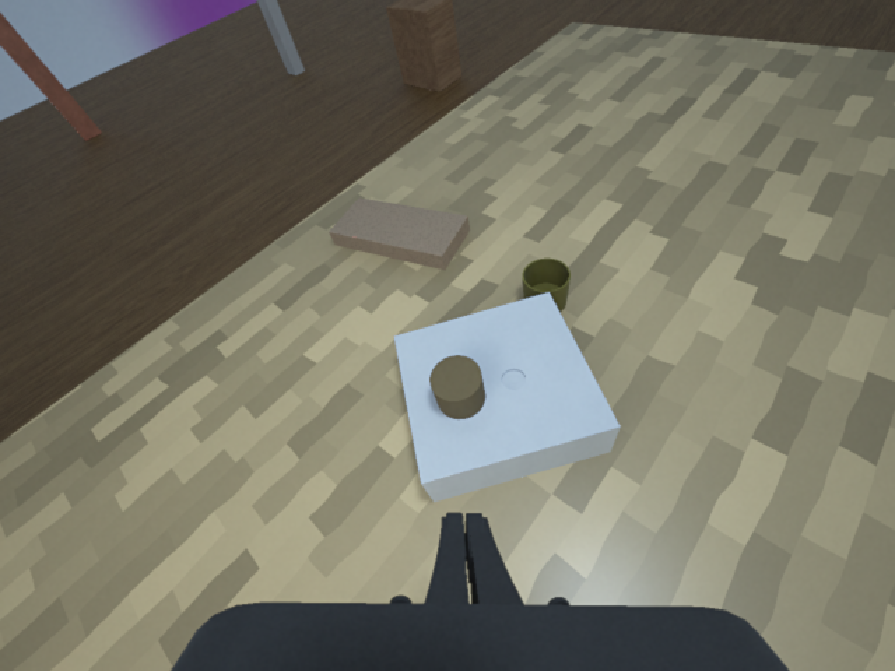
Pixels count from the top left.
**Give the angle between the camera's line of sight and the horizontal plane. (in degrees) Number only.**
52

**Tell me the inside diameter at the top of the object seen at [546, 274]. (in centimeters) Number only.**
4.2

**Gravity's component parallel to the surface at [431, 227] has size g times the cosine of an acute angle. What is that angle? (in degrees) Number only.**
90

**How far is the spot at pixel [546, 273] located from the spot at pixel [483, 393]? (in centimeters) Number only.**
17.5

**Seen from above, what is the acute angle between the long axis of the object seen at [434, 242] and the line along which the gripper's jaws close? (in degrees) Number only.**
26

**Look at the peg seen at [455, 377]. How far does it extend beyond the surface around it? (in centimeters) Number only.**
3.0

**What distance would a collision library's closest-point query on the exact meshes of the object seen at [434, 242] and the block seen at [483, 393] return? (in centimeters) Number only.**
11.3

